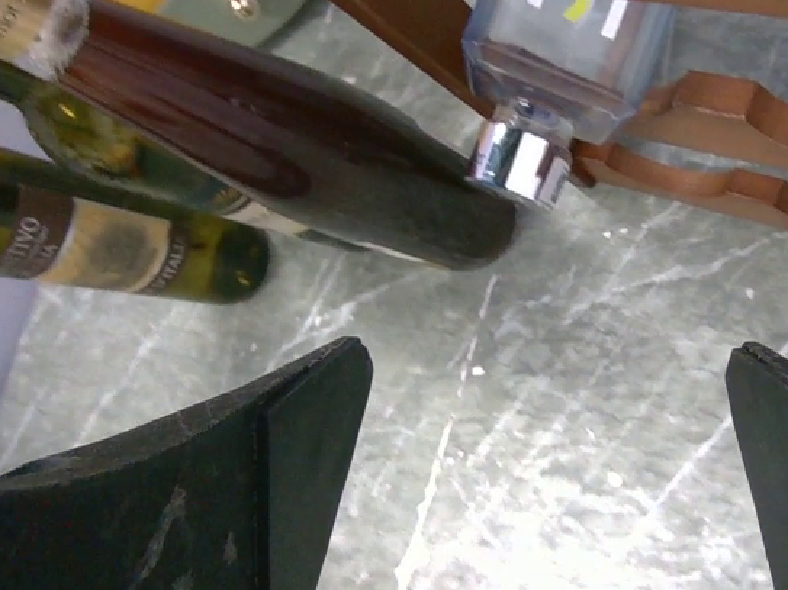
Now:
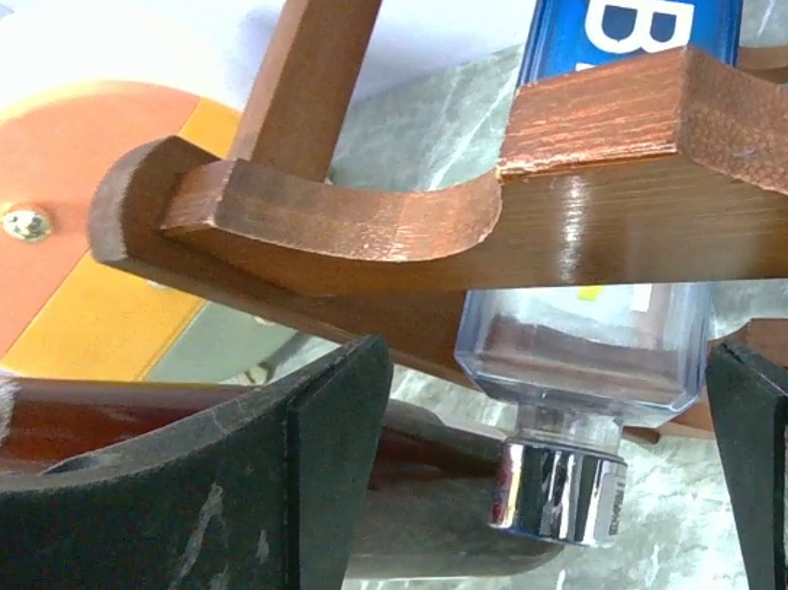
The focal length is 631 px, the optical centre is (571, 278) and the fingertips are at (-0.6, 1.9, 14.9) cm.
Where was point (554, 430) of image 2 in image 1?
[527, 117]
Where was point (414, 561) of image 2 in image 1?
[375, 231]
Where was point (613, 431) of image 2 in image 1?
[568, 130]
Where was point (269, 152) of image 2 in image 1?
out of view
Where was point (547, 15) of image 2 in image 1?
out of view
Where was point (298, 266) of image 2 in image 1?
out of view
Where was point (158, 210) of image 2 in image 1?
out of view
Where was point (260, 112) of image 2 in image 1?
out of view
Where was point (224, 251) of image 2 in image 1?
out of view
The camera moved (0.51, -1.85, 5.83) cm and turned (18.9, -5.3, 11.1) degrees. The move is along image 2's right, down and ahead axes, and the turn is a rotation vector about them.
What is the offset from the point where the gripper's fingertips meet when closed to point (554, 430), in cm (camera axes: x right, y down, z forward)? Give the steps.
Match in image 1: (527, 117)
Lens distortion: small
Without the rotation = (527, 117) rotated by (-18.9, 5.3, -11.1) degrees = (577, 333)
Disparity in y = 333 - 430 = -97 px
Pixels from centre = 333 - 278 = 55 px
Depth = (focal length * move down - pixels from centre * move ahead) / disparity = (631 * (-1.85) - 55 * 5.83) / (-97) = (-1167.35 - 320.65) / (-97) = -1488 / (-97) = 15.3 cm
Right of the camera = (x - centre x) * depth / focal length = (554 - 571) * 15.3 / 631 = -0.4 cm
Down from the camera = (y - centre y) * depth / focal length = (430 - 278) * 15.3 / 631 = 3.7 cm
Offset = (right, down, depth) - fingertips = (-0.4, 3.7, 15.3) - (-0.6, 1.9, 14.9) = (0.2, 1.8, 0.4) cm
Is that point where the fingertips would close? maybe
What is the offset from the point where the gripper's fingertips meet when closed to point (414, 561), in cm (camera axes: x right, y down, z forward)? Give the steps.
Match in image 1: (375, 231)
Lens distortion: small
Without the rotation = (375, 231) rotated by (-18.9, 5.3, -11.1) degrees = (446, 475)
Disparity in y = 475 - 561 = -86 px
Pixels from centre = 475 - 278 = 197 px
Depth = (focal length * move down - pixels from centre * move ahead) / disparity = (631 * (-1.85) - 197 * 5.83) / (-86) = (-1167.35 - 1148.51) / (-86) = -2315.86 / (-86) = 26.9 cm
Right of the camera = (x - centre x) * depth / focal length = (414 - 571) * 26.9 / 631 = -6.7 cm
Down from the camera = (y - centre y) * depth / focal length = (561 - 278) * 26.9 / 631 = 12.1 cm
Offset = (right, down, depth) - fingertips = (-6.7, 12.1, 26.9) - (-0.6, 1.9, 14.9) = (-6.1, 10.2, 12.0) cm
Is that point where the fingertips would close? no
